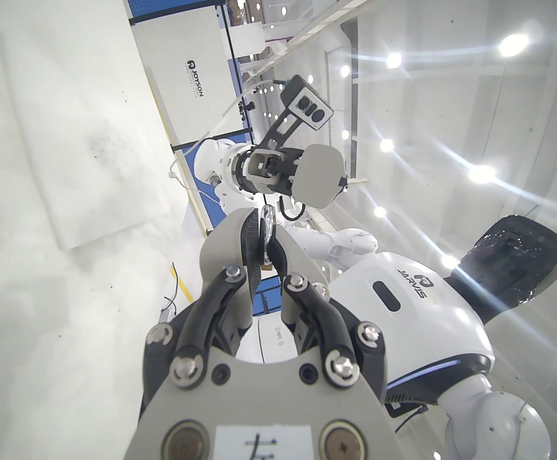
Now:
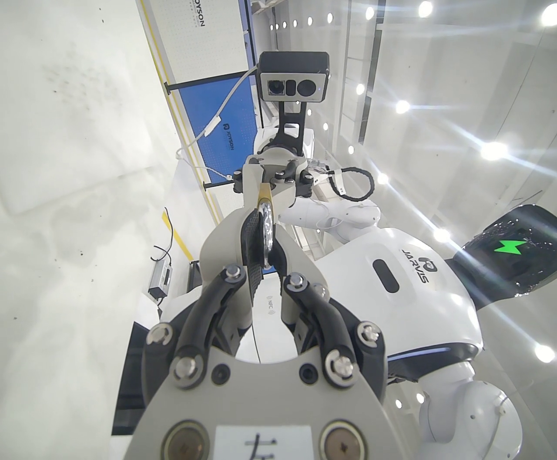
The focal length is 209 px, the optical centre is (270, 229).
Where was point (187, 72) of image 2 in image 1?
[189, 134]
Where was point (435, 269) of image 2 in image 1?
[431, 284]
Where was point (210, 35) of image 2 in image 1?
[208, 102]
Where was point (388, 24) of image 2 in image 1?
[363, 77]
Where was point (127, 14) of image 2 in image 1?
[143, 94]
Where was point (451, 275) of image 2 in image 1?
[449, 289]
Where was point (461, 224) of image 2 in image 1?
[465, 247]
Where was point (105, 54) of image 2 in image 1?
[129, 127]
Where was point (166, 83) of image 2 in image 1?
[171, 145]
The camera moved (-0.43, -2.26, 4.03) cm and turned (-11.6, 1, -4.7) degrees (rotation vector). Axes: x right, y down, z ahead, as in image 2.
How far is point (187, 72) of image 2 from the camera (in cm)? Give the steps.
In image 1: (189, 134)
Lens distortion: too large to triangulate
Depth by eye ~ 240.1 cm
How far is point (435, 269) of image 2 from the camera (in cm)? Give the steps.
In image 1: (431, 284)
Lens distortion: too large to triangulate
Depth by eye ~ 36.9 cm
